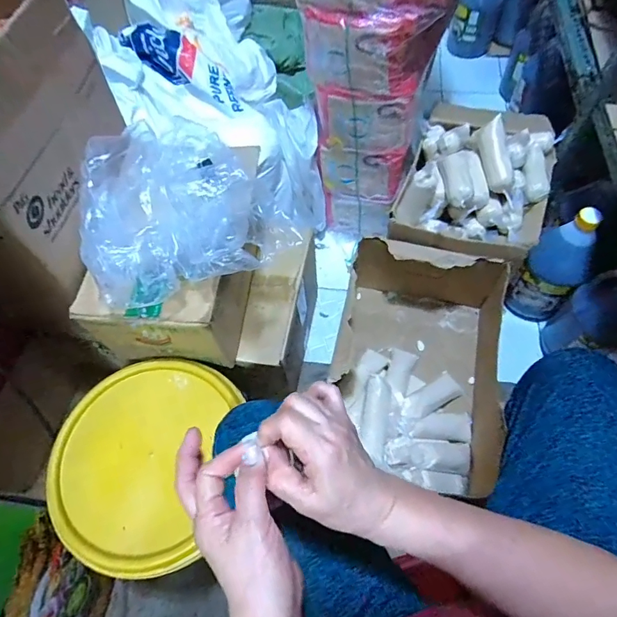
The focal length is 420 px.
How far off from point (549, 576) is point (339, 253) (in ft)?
2.862

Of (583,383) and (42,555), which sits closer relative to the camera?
(583,383)

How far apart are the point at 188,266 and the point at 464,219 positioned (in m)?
0.564

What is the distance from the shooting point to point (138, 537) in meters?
0.567

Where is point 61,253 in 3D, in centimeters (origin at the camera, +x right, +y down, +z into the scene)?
(-33.9, -7.6, 58.1)

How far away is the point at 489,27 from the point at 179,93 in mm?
1154

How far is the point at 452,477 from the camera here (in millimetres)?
794

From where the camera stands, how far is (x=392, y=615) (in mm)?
422

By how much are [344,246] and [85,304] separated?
67.0 cm

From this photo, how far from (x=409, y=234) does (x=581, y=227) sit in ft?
1.026

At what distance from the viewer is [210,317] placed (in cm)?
57.6

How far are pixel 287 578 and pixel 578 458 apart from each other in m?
0.344

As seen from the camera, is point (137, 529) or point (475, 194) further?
point (475, 194)

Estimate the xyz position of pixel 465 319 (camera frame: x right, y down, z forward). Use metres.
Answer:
(0.363, 0.024, 0.978)

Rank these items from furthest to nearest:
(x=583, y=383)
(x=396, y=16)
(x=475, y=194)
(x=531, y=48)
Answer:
(x=531, y=48) > (x=475, y=194) > (x=396, y=16) > (x=583, y=383)

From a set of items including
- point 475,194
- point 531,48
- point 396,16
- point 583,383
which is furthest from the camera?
point 531,48

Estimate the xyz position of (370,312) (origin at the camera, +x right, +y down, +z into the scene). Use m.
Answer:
(0.144, 0.010, 0.991)

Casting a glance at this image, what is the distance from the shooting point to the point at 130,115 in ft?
2.647

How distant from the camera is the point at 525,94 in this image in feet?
4.000

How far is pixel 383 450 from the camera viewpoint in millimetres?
772

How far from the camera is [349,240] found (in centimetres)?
110.4

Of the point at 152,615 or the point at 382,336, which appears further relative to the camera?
the point at 382,336

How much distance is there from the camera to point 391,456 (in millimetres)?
762
